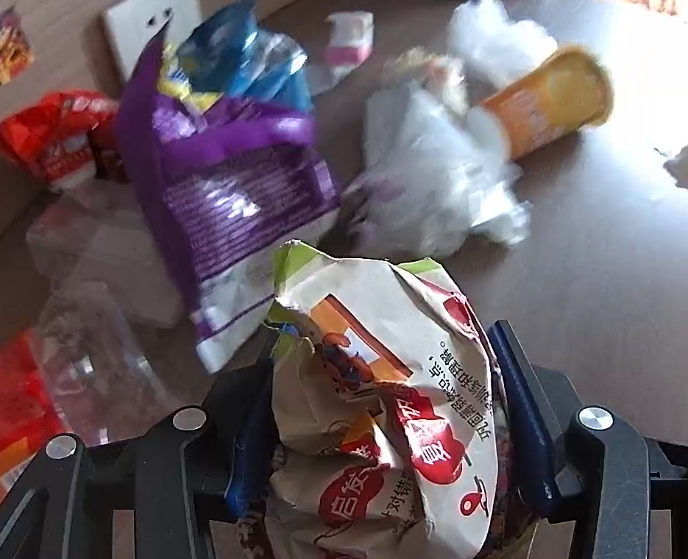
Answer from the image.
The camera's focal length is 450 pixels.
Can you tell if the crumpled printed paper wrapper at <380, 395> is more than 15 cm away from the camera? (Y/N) N
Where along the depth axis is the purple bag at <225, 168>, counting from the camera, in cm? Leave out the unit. 16.6
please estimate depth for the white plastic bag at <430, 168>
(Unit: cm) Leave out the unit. 16.5
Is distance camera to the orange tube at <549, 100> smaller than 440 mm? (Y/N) Y
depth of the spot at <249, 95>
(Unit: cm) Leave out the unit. 21.3
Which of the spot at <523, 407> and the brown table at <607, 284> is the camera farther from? brown table at <607, 284>
